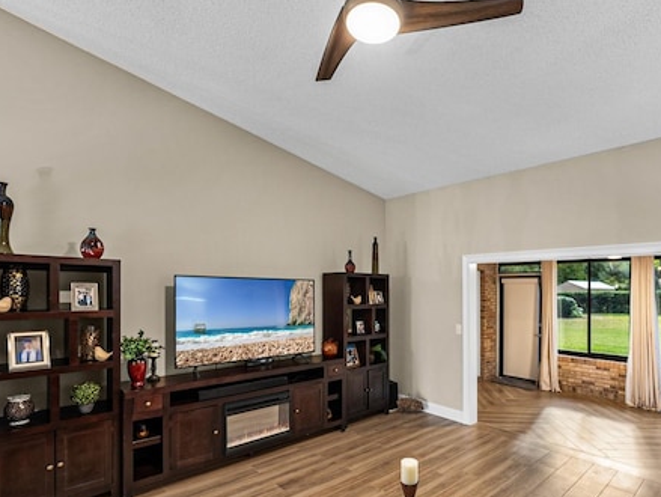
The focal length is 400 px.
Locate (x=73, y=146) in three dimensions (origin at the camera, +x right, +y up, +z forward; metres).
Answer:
(-1.96, 0.75, 3.52)

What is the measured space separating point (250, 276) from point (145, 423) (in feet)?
5.45

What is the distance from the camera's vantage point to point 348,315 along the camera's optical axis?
15.1 feet

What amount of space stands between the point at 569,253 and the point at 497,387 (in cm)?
314

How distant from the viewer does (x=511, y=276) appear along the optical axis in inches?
253

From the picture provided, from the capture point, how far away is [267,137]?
178 inches

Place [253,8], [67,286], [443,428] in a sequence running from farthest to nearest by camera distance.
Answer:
1. [443,428]
2. [67,286]
3. [253,8]

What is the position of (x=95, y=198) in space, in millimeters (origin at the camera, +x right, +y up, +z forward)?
(-1847, 372, 3575)

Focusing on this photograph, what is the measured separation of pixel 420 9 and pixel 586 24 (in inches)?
48.6

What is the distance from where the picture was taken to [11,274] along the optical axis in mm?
2950

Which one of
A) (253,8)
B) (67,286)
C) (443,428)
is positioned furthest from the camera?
(443,428)

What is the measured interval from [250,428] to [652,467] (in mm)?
3532

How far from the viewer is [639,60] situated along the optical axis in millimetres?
2346

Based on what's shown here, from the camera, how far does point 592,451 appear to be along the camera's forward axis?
336 centimetres

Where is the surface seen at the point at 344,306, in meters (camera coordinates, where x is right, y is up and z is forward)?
(0.18, -0.68, 4.56)

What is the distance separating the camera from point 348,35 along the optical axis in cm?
188

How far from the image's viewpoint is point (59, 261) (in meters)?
2.99

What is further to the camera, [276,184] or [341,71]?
[276,184]

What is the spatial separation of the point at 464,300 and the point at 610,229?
167cm

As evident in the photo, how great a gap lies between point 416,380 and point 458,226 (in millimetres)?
2030

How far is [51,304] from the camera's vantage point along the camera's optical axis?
2950 mm

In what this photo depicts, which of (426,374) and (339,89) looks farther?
(426,374)

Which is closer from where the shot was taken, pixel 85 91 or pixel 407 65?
pixel 407 65
